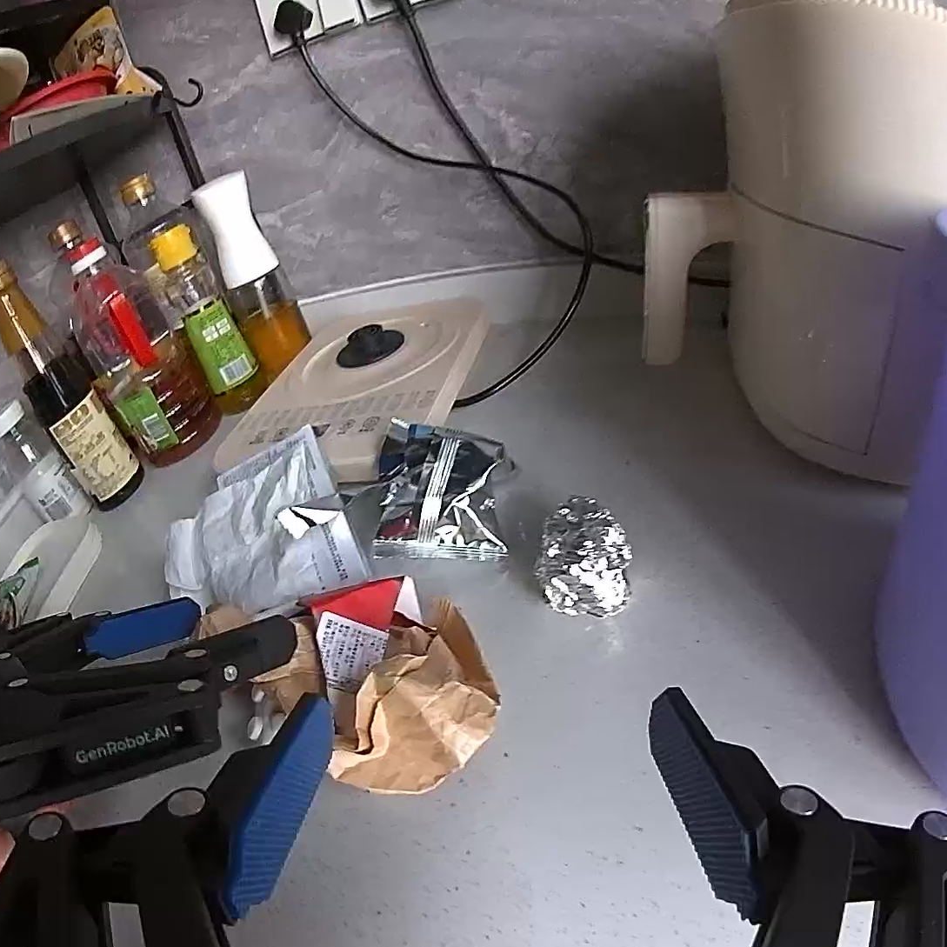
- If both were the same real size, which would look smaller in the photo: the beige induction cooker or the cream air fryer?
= the beige induction cooker
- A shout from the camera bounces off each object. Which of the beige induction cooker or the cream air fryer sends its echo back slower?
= the beige induction cooker
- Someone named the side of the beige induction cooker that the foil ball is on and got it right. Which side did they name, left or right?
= right
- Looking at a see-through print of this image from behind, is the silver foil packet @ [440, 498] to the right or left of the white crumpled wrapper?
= left
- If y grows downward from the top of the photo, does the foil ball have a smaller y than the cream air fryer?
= no
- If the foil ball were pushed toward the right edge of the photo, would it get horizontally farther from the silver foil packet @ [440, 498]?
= yes
